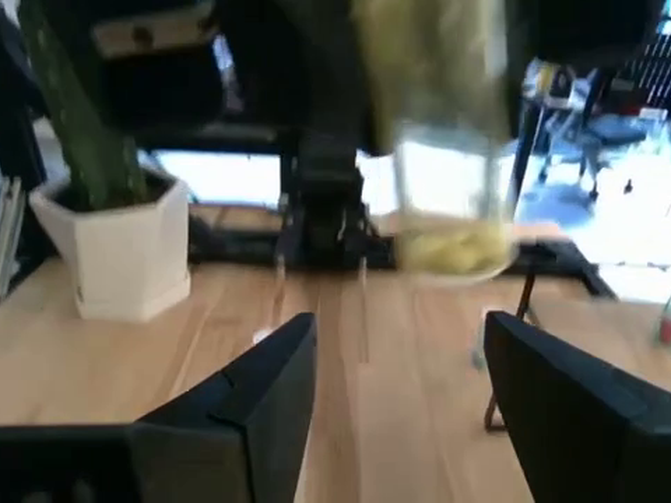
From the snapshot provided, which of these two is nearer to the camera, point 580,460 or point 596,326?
point 580,460

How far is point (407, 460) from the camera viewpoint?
37.8cm

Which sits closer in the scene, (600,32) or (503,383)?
(503,383)

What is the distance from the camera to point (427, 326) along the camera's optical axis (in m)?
0.528

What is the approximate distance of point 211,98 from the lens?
157mm

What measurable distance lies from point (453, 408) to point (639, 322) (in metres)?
0.185

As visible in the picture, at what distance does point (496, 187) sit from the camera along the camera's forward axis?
0.085 metres

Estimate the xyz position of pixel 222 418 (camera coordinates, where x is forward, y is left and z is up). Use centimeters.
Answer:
(6.1, 1.5, -2.2)

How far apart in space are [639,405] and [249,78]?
0.126 metres

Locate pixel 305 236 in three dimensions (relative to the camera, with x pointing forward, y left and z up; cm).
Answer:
(62.0, 3.9, 2.0)

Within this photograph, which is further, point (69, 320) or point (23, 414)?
point (69, 320)

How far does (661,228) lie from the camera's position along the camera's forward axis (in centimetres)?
276.6

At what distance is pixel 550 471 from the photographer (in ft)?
0.246

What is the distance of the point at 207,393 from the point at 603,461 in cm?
5.7

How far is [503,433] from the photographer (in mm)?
402

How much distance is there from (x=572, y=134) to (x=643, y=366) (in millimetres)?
3317

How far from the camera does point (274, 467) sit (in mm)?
72

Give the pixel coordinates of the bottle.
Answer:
[448,154]
